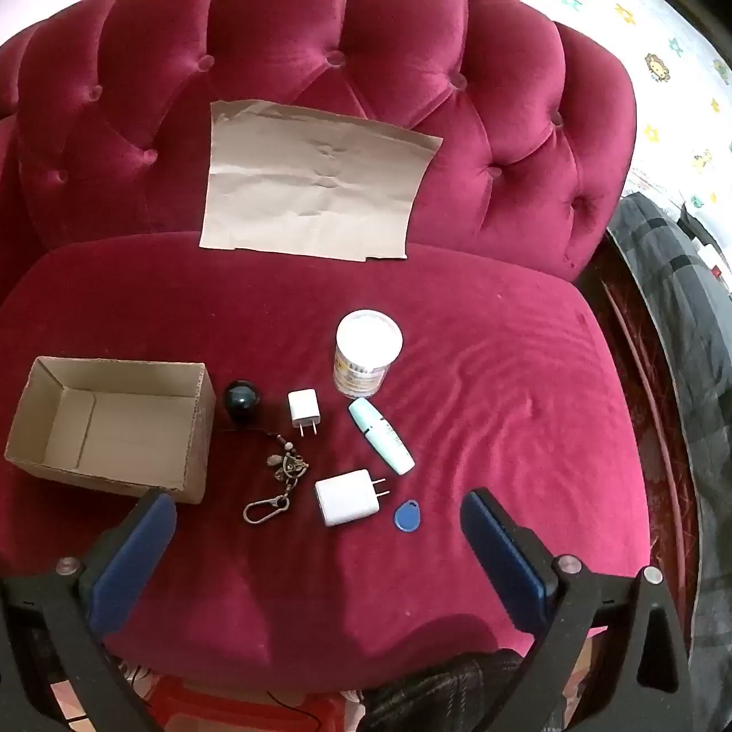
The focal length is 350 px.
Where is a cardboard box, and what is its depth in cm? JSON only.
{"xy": [128, 428], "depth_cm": 33.3}
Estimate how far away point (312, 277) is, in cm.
45.2
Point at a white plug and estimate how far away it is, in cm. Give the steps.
Location: (347, 496)
Opposite edges: (319, 505), (374, 490)
Apparent span = sqrt((374 - 319)^2 + (505 - 490)^2) = 57 px
Real span: about 5.2 cm
Depth = focal length * real span / apparent span = 350 * 5.2 / 57 = 31.9 cm
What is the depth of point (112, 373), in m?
0.311
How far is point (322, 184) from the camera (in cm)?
44.0
